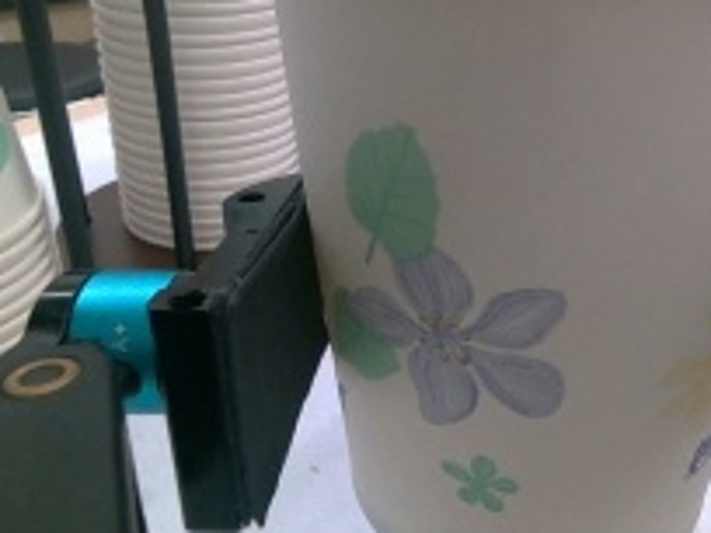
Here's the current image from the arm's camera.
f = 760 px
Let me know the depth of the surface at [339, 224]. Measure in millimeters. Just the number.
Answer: 82
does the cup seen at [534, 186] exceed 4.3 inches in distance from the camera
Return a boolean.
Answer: False
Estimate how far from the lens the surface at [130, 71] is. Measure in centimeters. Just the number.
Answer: 27.0
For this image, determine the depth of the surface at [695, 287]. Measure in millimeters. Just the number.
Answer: 70
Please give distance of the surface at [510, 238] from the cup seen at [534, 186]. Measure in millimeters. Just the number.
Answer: 6
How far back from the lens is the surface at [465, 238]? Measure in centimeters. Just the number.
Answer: 7.0
